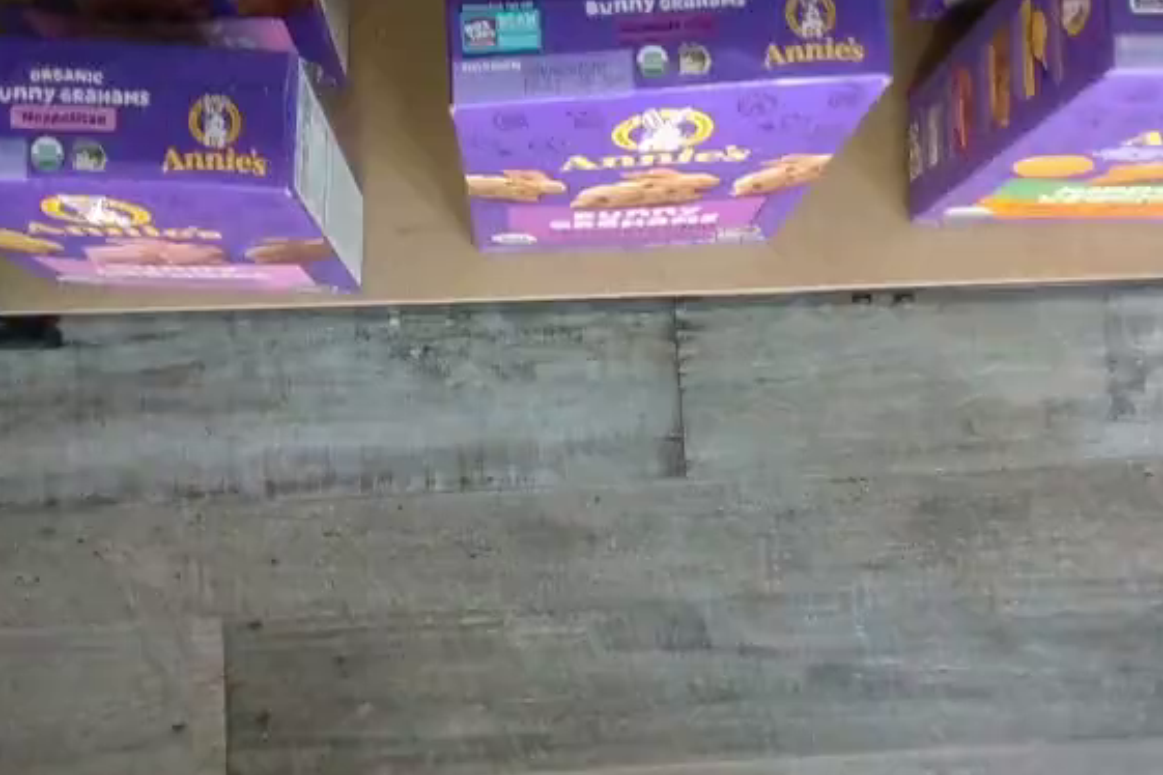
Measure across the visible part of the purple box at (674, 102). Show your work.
Physical span ≈ 13.6 cm
Opposite edges: (455, 116), (881, 90)
Span in the image = sqrt((881 - 455)^2 + (116 - 90)^2) = 427 px
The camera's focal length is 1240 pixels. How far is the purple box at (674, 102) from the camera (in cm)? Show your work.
Depth = focal length * physical span / span in the image = 1240 * 13.6 / 427 = 39.5 cm
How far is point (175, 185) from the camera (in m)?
0.386
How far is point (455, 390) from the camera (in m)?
0.652
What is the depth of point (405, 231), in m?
0.589
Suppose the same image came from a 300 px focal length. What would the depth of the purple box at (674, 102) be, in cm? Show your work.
Depth = focal length * physical span / span in the image = 300 * 13.6 / 427 = 9.6 cm
